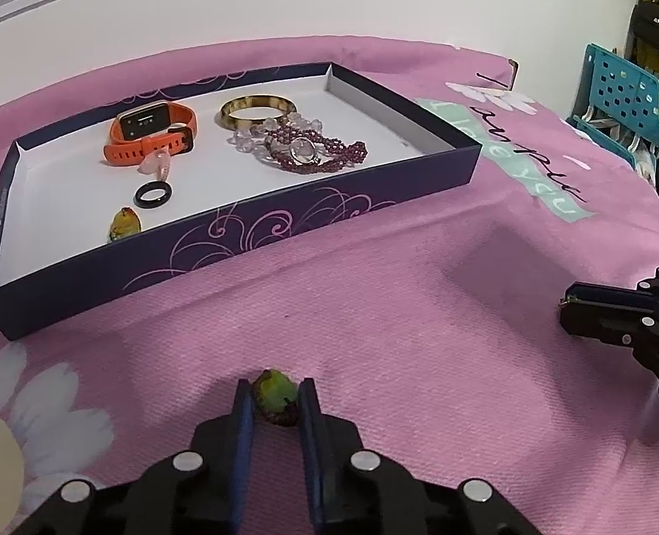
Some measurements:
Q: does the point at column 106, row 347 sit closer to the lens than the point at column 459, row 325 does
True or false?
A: True.
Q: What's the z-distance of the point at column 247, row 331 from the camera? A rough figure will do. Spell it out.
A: Fourteen centimetres.
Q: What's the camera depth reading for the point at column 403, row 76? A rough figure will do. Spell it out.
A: Thirty-nine centimetres.
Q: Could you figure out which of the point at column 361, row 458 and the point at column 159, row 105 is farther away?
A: The point at column 159, row 105.
